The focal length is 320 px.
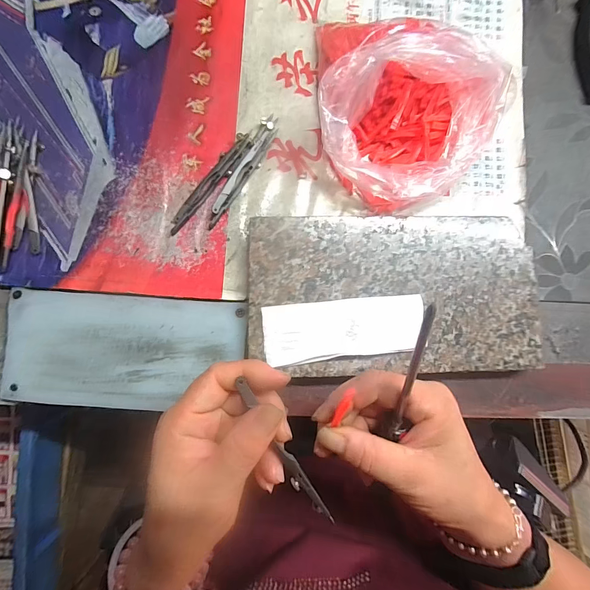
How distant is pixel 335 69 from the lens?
0.245 meters

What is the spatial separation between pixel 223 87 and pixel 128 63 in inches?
3.62

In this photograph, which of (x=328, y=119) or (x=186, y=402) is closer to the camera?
(x=186, y=402)

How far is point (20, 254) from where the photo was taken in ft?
0.906

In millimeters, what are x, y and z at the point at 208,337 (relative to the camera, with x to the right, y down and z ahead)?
(-74, 37, 271)

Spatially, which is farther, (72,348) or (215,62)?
(215,62)

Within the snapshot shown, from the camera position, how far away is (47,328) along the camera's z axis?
0.268 metres

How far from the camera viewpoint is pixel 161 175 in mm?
289

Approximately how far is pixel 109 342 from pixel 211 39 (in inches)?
11.75

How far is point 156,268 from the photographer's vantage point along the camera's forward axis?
0.281 m

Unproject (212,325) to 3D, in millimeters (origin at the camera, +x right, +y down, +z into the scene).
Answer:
(-71, 26, 272)

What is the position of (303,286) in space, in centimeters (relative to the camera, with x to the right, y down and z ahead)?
(0.7, -0.7, 26.2)

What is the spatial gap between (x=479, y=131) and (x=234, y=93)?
0.731 feet

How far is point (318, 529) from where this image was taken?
0.965ft

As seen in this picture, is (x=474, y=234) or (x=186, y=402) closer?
(x=186, y=402)

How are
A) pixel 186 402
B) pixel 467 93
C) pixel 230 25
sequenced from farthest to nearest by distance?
pixel 230 25, pixel 467 93, pixel 186 402

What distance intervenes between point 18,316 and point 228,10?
0.342 metres

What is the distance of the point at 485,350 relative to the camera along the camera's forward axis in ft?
0.856

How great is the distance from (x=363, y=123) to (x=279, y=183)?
0.305 ft

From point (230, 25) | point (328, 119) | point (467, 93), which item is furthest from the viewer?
point (230, 25)

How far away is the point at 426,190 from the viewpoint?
0.269 m

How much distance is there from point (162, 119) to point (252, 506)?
0.380 meters

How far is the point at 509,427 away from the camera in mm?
623
